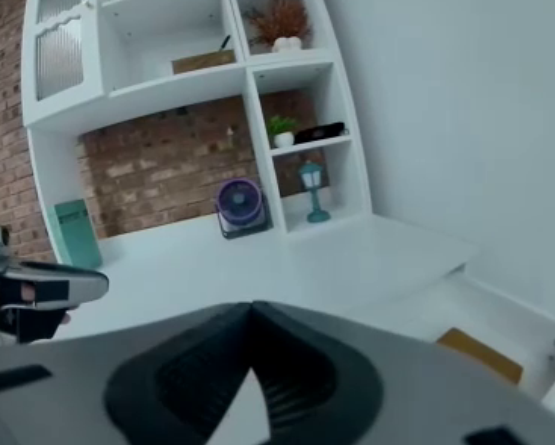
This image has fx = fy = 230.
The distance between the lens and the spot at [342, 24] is 0.647 metres.
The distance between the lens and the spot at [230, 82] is 0.620 metres.
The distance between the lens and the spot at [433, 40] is 0.405 metres.
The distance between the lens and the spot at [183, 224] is 0.819 metres.
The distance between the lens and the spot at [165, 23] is 0.573 metres.
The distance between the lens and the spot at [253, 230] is 0.783 metres.
